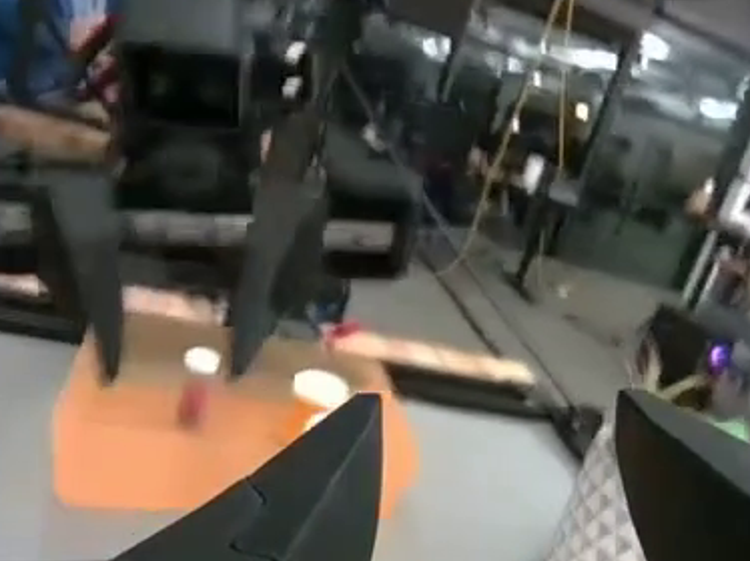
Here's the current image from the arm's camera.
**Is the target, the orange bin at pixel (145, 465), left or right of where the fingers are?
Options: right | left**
left

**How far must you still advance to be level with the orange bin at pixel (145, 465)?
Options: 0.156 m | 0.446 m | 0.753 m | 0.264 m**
0.264 m

